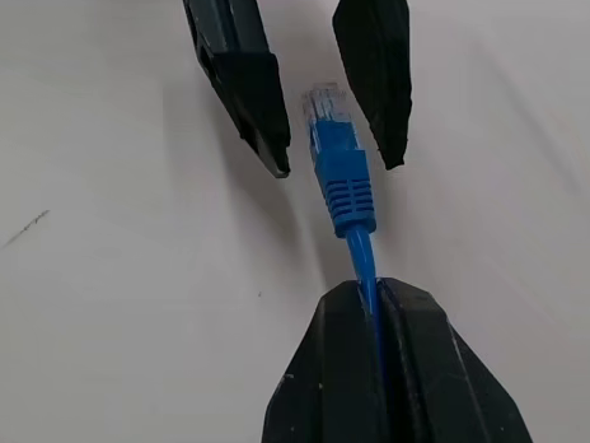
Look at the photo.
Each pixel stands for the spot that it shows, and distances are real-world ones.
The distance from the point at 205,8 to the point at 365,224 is 72 millimeters.
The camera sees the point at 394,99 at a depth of 145 millimeters.
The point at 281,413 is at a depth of 65 millimeters.
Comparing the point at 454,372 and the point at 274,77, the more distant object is the point at 274,77.
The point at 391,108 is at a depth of 145 millimeters.
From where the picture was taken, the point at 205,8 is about 135 millimeters away.
